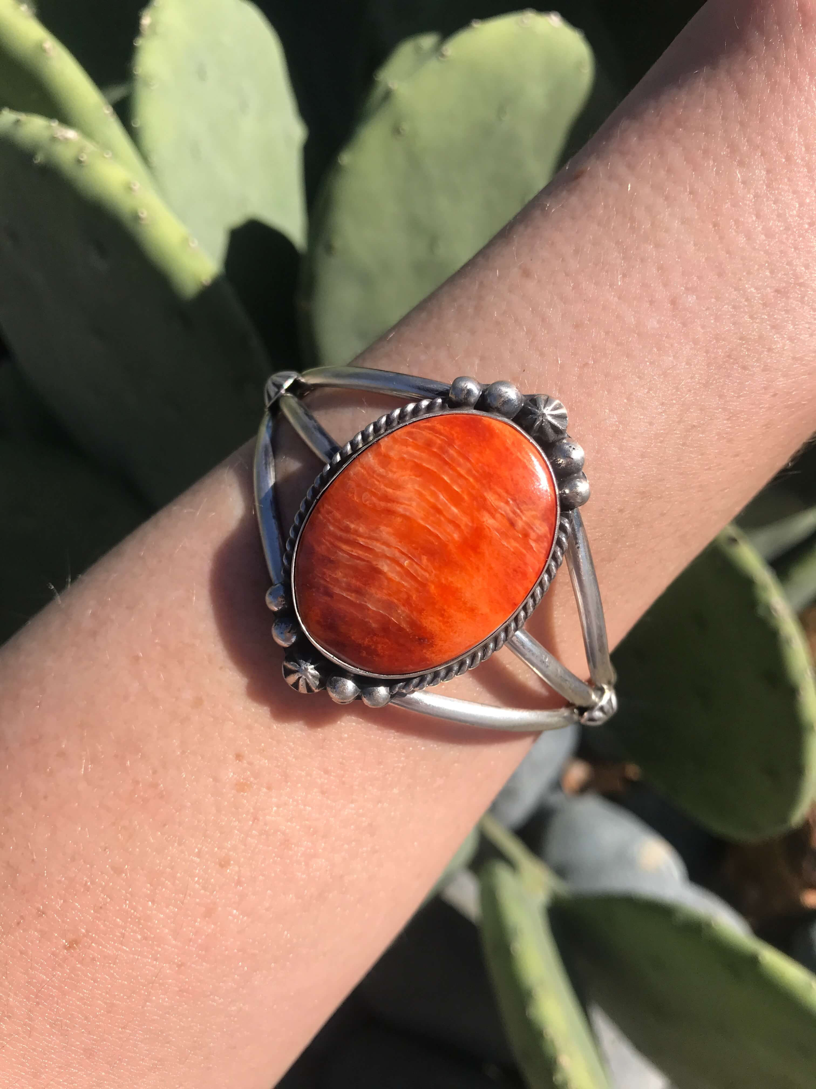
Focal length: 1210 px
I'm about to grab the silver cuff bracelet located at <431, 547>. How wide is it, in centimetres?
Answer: 6.3 centimetres
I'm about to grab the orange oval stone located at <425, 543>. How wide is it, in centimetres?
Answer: 3.2 centimetres
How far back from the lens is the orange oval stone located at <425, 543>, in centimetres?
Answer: 16.9 centimetres
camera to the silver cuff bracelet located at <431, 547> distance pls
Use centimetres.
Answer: 16.9 centimetres
